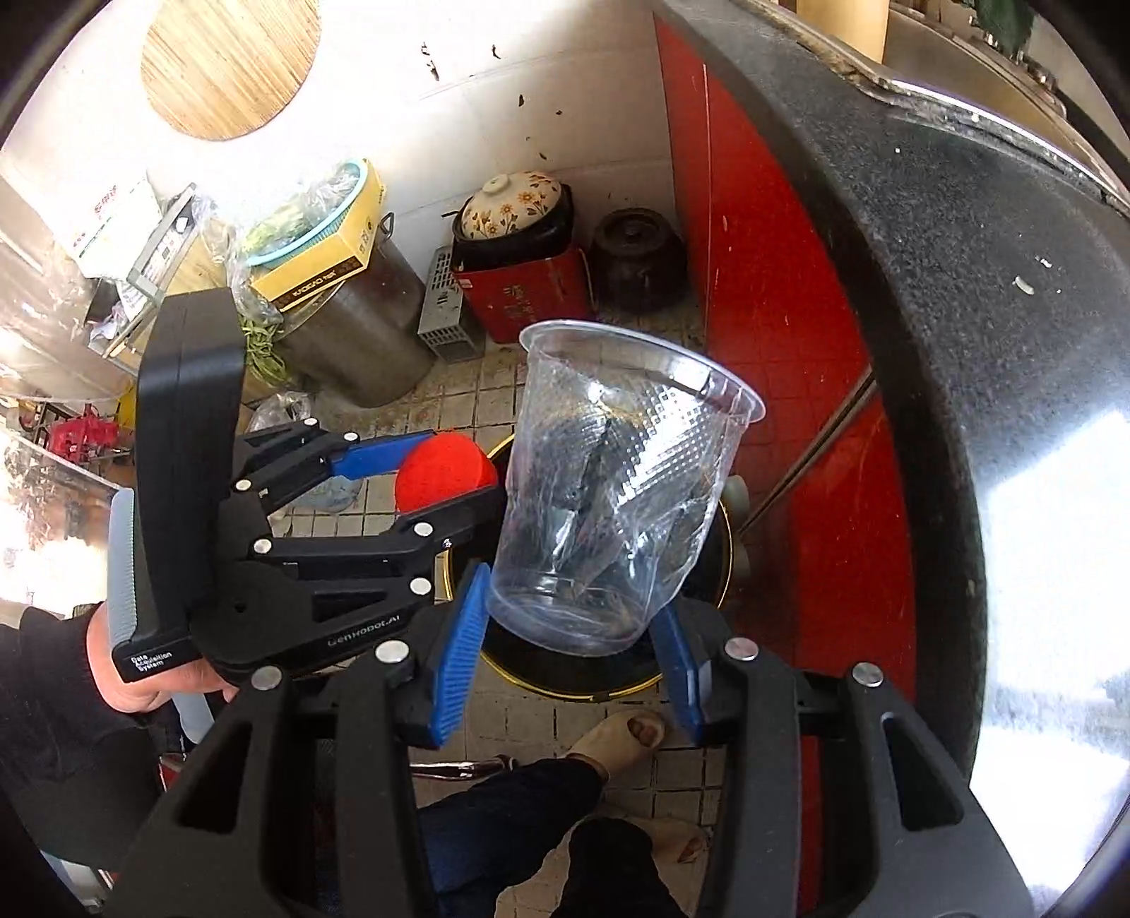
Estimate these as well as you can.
How much jaw opening does the plastic cup require?
=> Somewhere near 52 mm.
Compute the depth of the plastic cup in camera coordinates.
=> Close to 94 mm.
